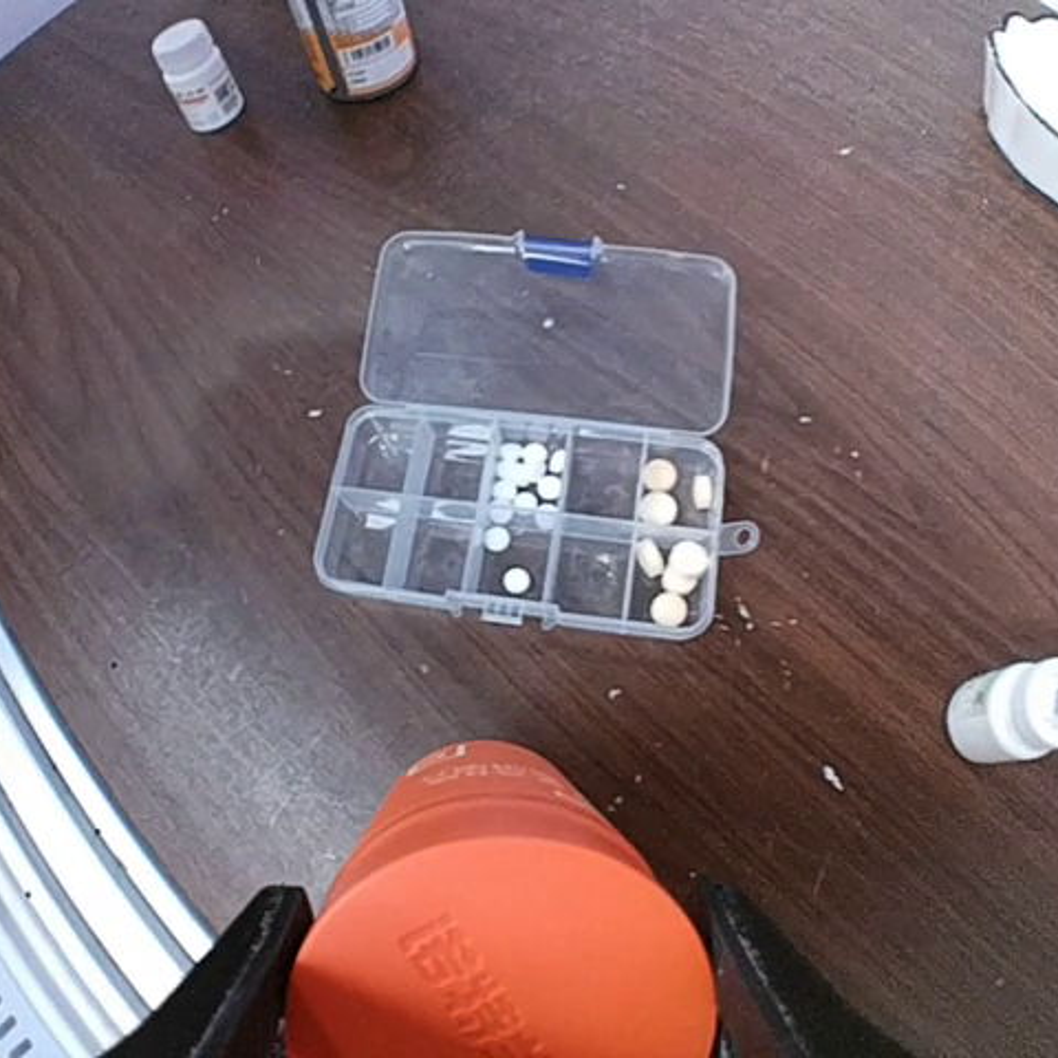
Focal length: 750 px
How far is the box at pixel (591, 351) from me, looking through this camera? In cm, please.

27.1 cm

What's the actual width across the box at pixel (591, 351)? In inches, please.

4.9 in

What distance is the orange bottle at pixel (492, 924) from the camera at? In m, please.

0.072 m

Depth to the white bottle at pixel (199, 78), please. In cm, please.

31.7 cm

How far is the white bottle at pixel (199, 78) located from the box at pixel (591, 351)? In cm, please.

25.2 cm

